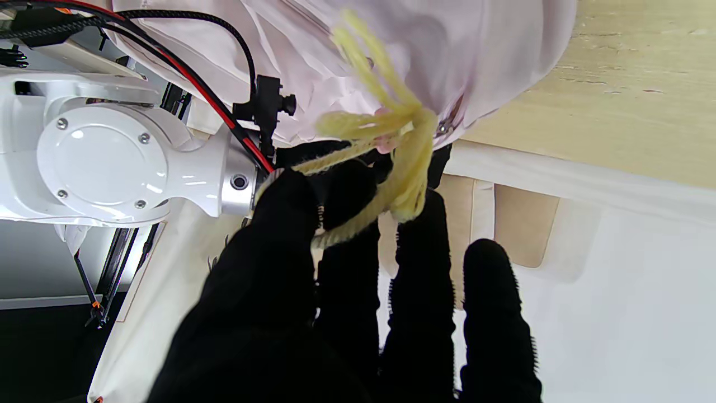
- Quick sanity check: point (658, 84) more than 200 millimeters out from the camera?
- yes
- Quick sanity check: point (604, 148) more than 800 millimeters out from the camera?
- no
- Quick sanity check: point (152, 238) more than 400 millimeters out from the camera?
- yes
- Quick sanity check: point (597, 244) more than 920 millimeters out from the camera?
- no
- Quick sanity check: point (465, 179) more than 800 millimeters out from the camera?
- no
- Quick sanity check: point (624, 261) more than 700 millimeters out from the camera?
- no
